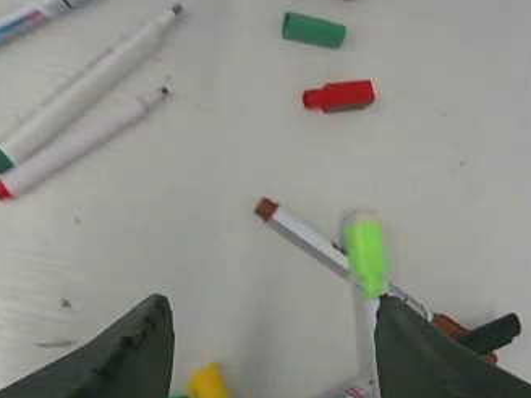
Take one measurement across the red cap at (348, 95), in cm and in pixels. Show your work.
True span: about 3.5 cm
Opposite edges: (303, 100), (374, 93)
Apparent span = sqrt((374 - 303)^2 + (100 - 93)^2) = 71 px
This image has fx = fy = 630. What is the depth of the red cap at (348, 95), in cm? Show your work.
Distance = focal length * true span / apparent span = 630 * 3.5 / 71 = 31.1 cm
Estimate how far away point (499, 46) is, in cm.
35.1
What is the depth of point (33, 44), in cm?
27.0
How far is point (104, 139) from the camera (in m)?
0.272
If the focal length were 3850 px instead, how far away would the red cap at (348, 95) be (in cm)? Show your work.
Distance = focal length * true span / apparent span = 3850 * 3.5 / 71 = 189.8 cm
